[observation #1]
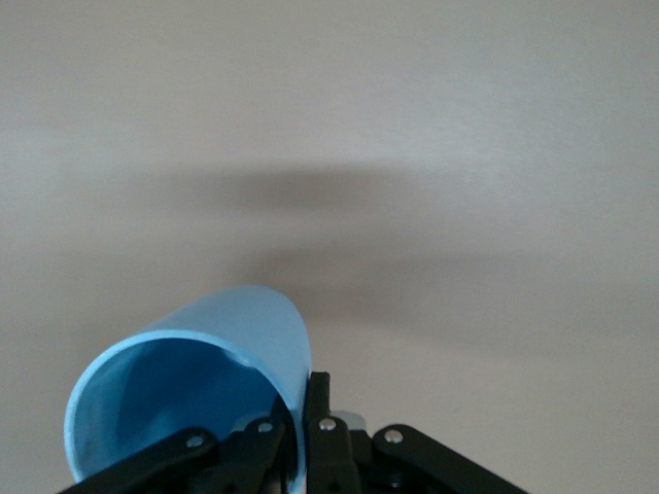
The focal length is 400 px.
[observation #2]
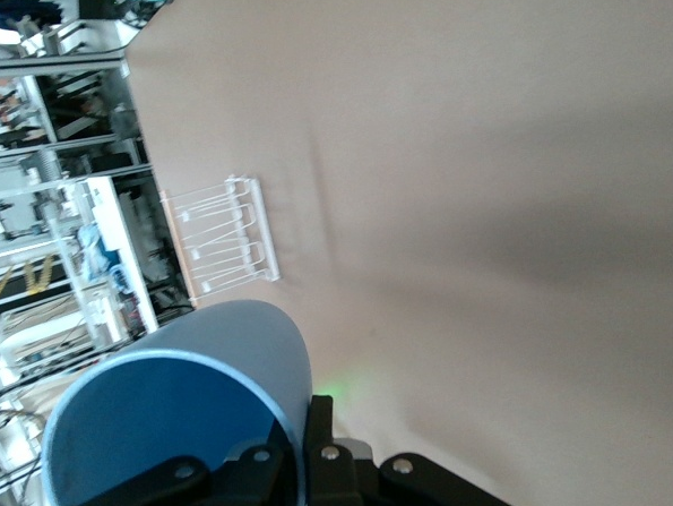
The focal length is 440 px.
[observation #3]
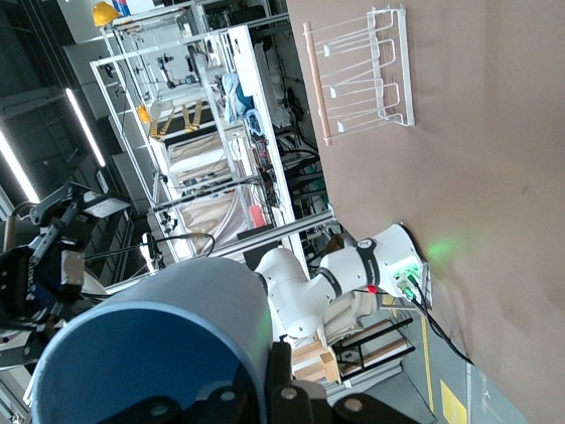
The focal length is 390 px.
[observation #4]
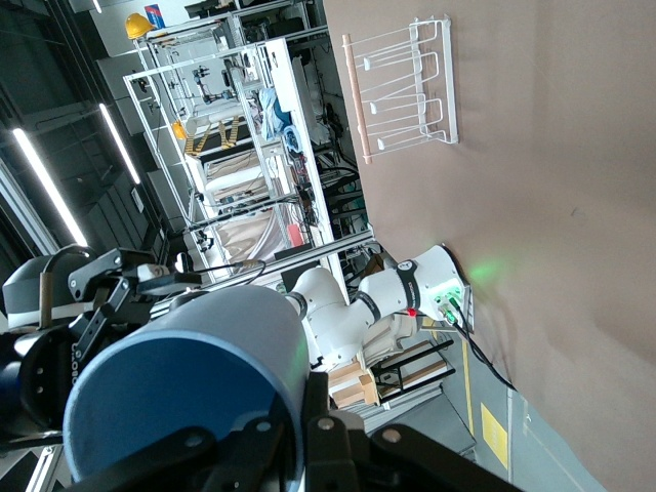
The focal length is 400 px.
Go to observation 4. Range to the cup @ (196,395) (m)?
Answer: 0.186 m, roughly.
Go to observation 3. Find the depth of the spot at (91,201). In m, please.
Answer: The depth is 0.418 m.
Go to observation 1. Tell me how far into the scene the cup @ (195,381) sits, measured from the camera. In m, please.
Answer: I'd say 0.192 m.
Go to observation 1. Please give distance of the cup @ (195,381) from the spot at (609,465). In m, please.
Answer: It's about 0.324 m.
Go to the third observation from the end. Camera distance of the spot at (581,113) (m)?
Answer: 0.391 m, roughly.
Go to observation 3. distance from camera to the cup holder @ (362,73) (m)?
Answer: Depth: 1.017 m.
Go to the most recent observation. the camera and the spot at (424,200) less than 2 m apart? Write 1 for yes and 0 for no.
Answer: 1
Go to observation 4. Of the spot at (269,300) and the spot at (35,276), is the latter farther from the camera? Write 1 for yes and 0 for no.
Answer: 1
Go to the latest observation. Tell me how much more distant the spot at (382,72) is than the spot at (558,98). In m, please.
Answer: About 0.556 m.
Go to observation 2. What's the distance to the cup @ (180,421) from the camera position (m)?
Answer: That's 0.183 m.
